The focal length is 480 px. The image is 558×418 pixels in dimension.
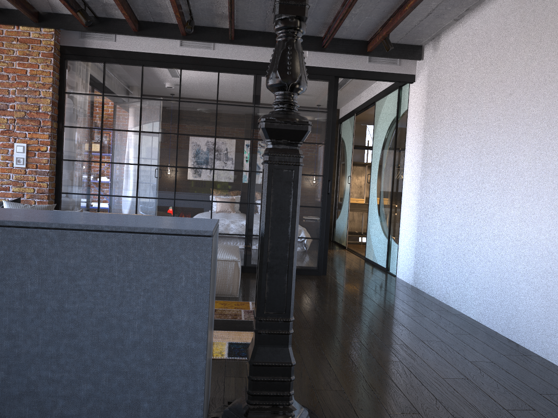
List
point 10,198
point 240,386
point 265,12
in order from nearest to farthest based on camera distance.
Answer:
point 240,386 → point 265,12 → point 10,198

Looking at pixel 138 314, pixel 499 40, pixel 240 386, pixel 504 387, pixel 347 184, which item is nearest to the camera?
pixel 138 314

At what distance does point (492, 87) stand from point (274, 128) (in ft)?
9.21

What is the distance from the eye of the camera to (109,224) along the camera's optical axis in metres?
1.65

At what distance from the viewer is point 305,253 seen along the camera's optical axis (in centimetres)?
575

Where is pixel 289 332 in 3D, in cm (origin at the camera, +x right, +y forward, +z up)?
(4, 196, -49)

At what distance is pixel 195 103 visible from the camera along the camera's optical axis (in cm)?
555

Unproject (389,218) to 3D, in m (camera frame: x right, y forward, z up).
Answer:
(1.45, 6.35, -0.08)

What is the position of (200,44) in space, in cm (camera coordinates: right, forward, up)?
(-89, 549, 190)

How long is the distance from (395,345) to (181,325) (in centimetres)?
199

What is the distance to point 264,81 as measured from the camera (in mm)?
5604

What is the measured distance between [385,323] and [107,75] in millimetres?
4028

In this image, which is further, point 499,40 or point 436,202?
point 436,202

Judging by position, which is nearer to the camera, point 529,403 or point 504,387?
point 529,403

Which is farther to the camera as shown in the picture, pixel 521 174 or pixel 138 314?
pixel 521 174

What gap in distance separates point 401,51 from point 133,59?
3027mm

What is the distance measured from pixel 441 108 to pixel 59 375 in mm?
4411

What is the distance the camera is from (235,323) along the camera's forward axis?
349cm

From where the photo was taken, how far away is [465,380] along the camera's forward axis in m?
2.67

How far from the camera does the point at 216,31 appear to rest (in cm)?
528

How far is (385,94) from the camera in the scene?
6.80 m

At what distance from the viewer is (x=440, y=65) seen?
504 centimetres

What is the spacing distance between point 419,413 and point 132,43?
15.9 feet
